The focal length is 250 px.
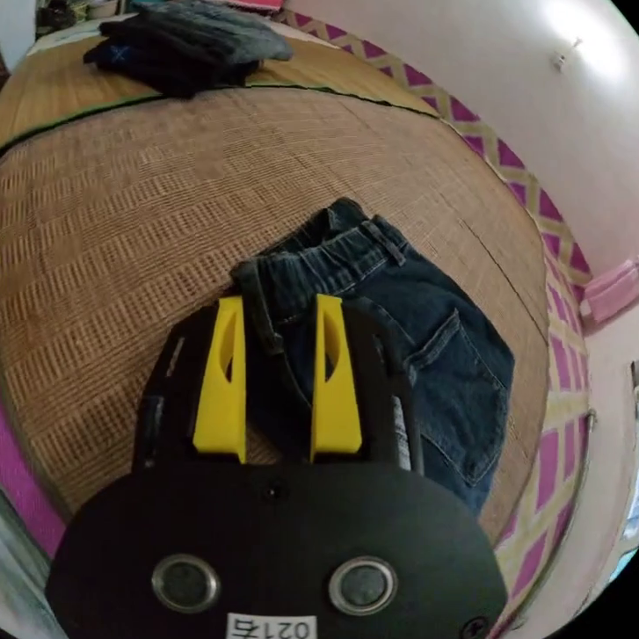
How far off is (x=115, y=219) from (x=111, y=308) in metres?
0.11

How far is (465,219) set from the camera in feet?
1.95

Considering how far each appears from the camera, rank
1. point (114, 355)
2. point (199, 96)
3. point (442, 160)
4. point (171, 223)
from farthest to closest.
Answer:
point (442, 160)
point (199, 96)
point (171, 223)
point (114, 355)

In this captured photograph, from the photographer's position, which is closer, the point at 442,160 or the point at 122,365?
the point at 122,365

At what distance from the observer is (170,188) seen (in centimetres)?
24.9

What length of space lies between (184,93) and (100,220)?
359mm

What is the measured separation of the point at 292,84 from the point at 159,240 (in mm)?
645

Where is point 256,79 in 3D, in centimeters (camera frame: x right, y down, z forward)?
(-14.0, -61.6, 43.8)

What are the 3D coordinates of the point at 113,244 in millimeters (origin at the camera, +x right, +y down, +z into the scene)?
(-217, -77, 197)

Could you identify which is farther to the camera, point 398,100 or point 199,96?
point 398,100

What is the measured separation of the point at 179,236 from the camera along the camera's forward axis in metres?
0.24

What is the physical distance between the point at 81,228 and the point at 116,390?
188 mm

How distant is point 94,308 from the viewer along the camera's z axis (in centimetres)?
17.3

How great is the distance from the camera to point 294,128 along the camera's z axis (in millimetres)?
410

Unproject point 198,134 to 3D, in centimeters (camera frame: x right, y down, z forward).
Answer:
(-18.9, -29.8, 30.0)

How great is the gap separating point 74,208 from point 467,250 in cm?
72.3

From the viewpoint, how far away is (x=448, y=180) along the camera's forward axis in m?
0.67

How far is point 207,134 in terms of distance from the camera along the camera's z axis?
1.016 ft

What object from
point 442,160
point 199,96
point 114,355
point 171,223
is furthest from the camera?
point 442,160

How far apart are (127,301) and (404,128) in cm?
100.5

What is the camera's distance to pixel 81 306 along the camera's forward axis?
0.17 metres

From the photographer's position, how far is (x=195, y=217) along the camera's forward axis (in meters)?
0.25

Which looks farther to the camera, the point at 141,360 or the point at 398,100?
the point at 398,100
